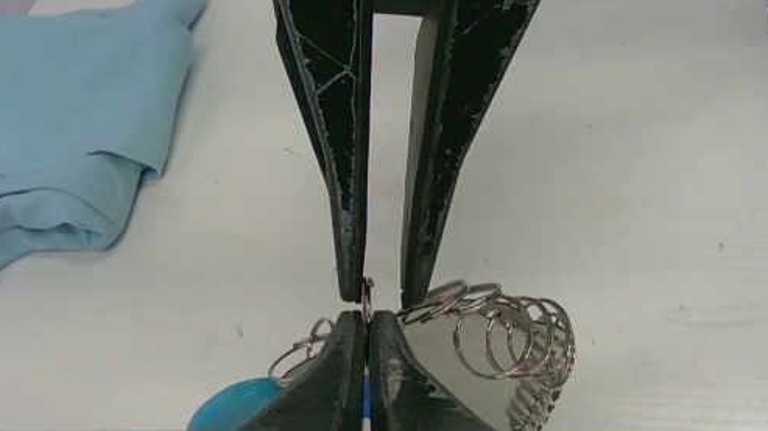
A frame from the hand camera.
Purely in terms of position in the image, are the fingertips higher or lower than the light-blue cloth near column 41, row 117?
lower
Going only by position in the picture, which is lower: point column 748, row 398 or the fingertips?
point column 748, row 398
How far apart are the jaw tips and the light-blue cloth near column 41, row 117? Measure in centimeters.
43.6 centimeters
